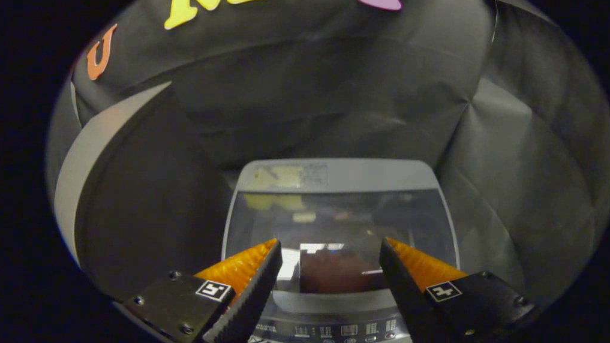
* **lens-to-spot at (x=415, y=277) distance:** 3.2 in
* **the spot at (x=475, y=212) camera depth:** 16.1 in
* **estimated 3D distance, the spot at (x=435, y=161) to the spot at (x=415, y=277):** 23.9 in
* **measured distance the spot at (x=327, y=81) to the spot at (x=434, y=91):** 11.6 in
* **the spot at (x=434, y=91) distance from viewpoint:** 15.4 in
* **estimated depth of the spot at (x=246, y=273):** 3.9 in
